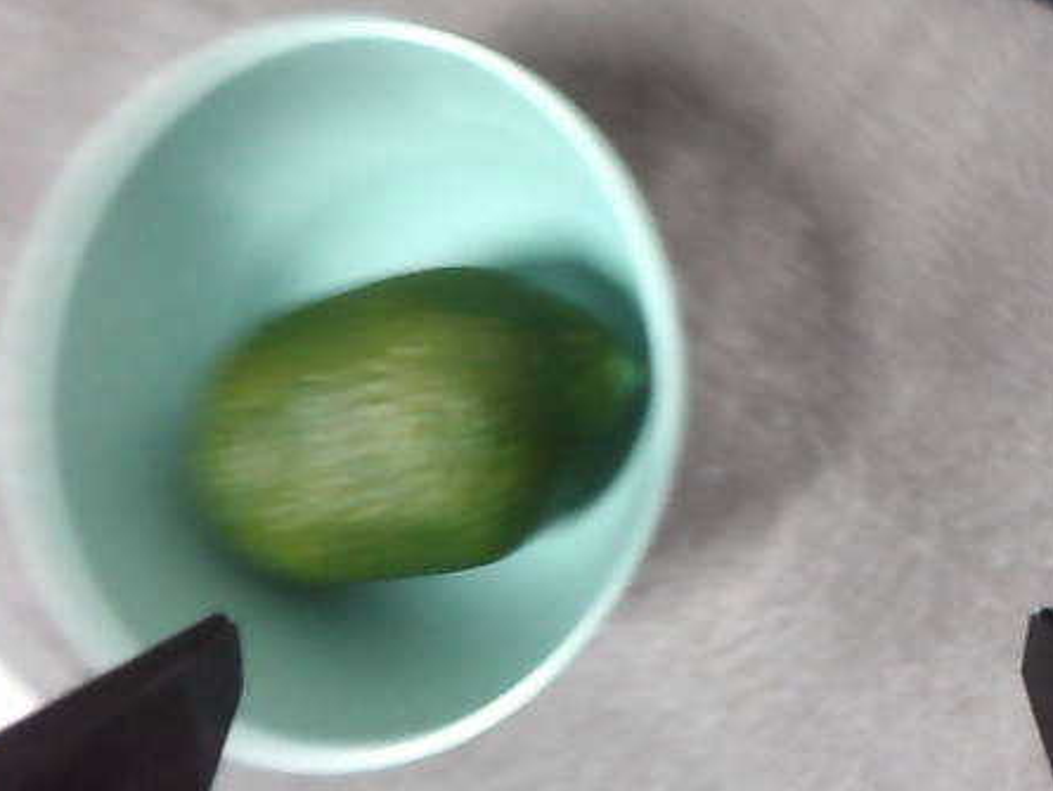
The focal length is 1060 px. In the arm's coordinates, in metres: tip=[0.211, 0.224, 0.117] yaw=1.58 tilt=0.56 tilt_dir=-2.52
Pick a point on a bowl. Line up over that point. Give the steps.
Bowl: at (119, 181)
Spot straight below the gripper: (786, 578)
Offset right in the image ≈ -0.101 m
Offset up in the image ≈ 0.068 m
Image right, in the arm's axes = (cos(yaw), sin(yaw)) = (cos(1.58), sin(1.58)) = (-0.009, 1.000)
Image up, in the arm's axes = (-sin(yaw), cos(yaw)) = (-1.000, -0.009)
Move = offset right * image right + offset up * image up = -0.101 * (-0.009, 1.000) + 0.068 * (-1.000, -0.009) = (-0.067, -0.102) m
Goal = tip + move = (0.211, 0.224) + (-0.067, -0.102) = (0.144, 0.122) m
Distance to move = sqrt((-0.067)^2 + (-0.102)^2) = 0.122 m
Lined up already (within 0.02 m)? 0.122 >= 0.02, so no
